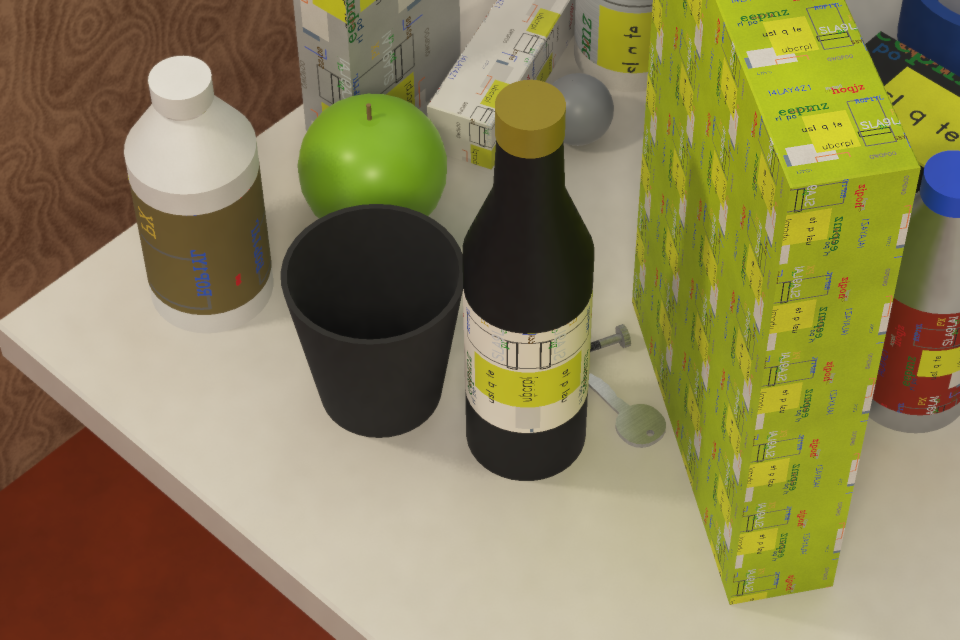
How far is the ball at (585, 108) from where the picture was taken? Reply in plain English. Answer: Seen from the camera, the ball at (585, 108) lies at a depth of 1.216 m.
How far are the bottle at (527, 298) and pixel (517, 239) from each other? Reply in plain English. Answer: The direct distance between the bottle at (527, 298) and pixel (517, 239) works out to 0.030 m.
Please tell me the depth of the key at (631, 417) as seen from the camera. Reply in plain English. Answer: The distance from the camera to the key at (631, 417) comes out to 1.122 m.
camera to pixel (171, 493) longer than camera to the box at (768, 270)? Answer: yes
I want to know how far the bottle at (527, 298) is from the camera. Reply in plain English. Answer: The bottle at (527, 298) lies at roughly 0.994 m from the camera.
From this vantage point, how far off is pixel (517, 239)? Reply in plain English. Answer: The distance from the camera to pixel (517, 239) comes out to 0.980 m.
